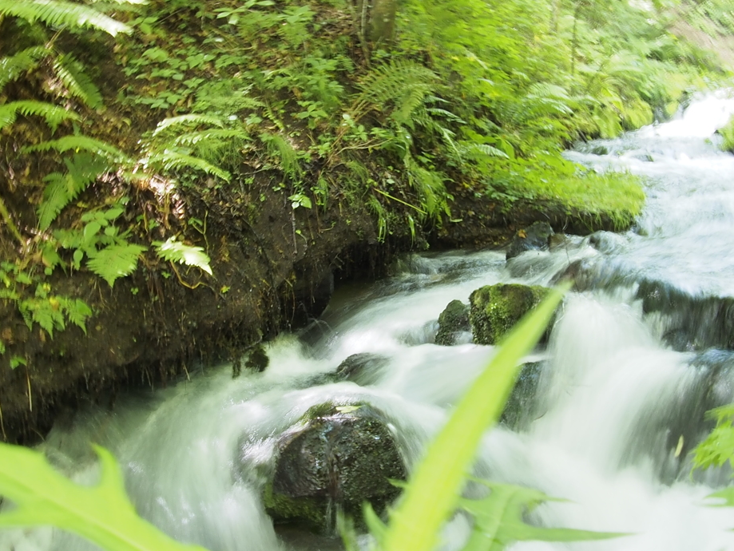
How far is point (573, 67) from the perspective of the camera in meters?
8.20

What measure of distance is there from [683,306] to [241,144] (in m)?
3.46

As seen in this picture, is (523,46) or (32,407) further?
(523,46)

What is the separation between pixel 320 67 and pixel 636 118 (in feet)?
24.3

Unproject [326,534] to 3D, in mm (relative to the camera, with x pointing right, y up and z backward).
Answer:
(-218, -1389, -3090)

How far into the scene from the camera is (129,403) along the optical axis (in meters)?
3.82

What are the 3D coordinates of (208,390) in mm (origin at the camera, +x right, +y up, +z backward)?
(-1112, -802, -4044)

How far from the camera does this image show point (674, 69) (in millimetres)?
11540

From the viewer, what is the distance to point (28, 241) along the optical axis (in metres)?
3.19

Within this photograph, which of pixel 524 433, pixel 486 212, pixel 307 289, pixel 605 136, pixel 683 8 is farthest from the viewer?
pixel 683 8

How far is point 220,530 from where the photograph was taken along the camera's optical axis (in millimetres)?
3237

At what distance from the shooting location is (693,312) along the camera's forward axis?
4243 millimetres

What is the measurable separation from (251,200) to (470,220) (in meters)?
2.51

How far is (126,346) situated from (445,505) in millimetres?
3468

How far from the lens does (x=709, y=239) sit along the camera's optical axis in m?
5.95

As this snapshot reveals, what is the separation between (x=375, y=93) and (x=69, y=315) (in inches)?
114

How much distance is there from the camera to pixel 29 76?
3.58 meters

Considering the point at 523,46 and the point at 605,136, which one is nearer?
the point at 523,46

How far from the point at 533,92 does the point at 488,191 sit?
126cm

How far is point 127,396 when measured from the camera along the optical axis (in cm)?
381

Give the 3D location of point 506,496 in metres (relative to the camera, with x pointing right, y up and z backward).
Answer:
(0.13, -0.20, -0.53)

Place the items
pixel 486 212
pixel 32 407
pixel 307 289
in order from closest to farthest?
pixel 32 407 → pixel 307 289 → pixel 486 212

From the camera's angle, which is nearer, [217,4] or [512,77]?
[217,4]
